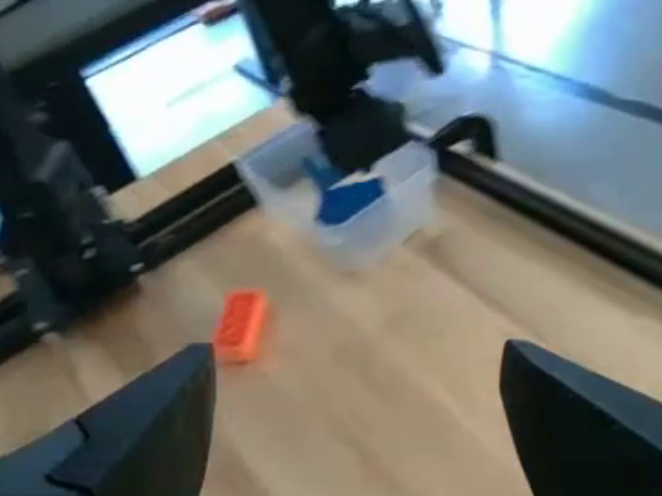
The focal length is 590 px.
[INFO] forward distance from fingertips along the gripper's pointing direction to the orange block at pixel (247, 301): 39 cm.
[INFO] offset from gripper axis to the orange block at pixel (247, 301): Left 7 cm; down 16 cm.
